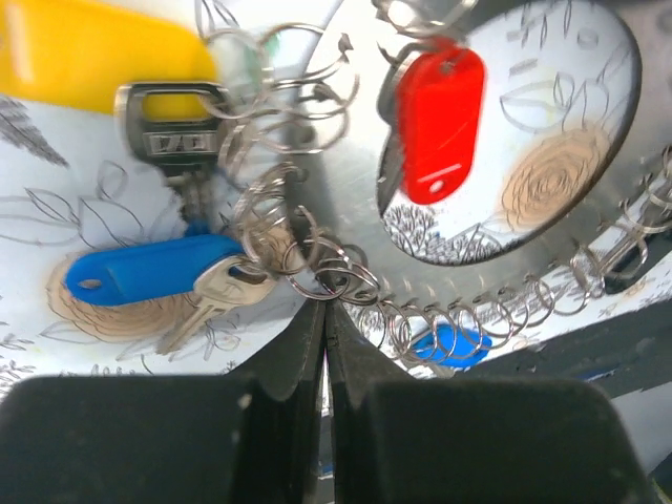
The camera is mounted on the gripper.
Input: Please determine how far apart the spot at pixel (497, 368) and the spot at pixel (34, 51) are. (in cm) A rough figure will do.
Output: 23 centimeters.
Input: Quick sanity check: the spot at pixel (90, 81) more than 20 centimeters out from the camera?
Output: No.
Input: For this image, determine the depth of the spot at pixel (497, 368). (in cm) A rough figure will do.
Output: 22 centimeters.
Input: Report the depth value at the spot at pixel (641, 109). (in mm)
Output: 131 millimeters.
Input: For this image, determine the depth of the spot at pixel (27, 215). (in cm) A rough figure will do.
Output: 10 centimeters.
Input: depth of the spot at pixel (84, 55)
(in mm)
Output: 81 millimeters.
